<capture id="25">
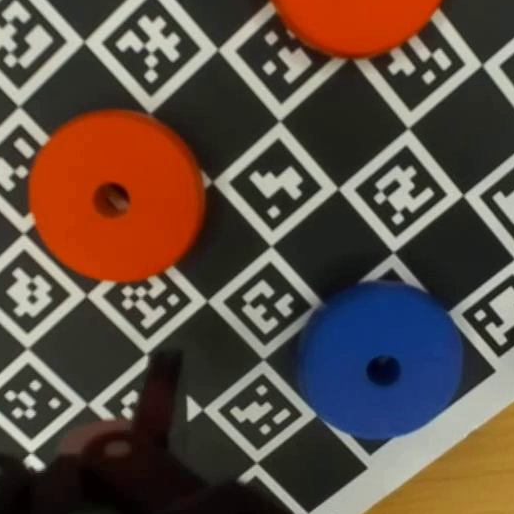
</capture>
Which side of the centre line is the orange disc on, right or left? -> left
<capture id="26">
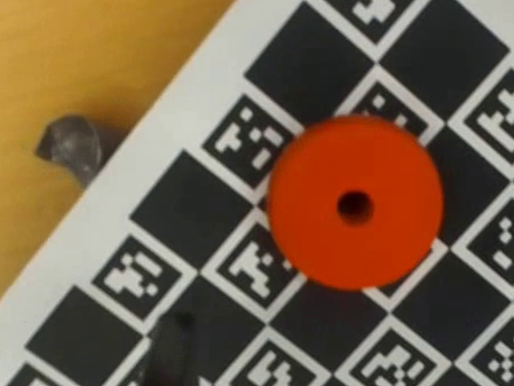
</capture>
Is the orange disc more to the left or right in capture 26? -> right
